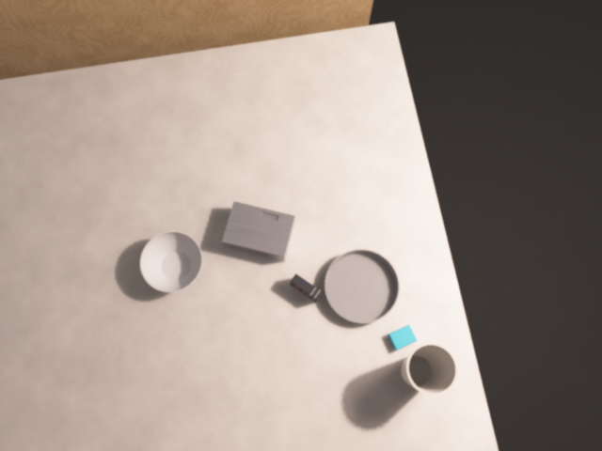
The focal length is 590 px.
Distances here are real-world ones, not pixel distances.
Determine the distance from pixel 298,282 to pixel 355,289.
Around 0.096m.

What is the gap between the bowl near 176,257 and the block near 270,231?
Around 0.035m.

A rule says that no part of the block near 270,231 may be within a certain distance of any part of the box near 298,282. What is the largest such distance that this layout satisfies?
Around 0.031m.

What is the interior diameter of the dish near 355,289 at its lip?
Around 0.114m.

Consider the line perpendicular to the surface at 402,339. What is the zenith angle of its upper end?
Around 0°.

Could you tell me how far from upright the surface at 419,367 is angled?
Around 90°.

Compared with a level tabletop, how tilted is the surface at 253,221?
Around 0°.

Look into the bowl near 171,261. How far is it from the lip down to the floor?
Around 0.035m.

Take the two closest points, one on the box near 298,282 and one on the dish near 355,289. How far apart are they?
Around 0.005m.

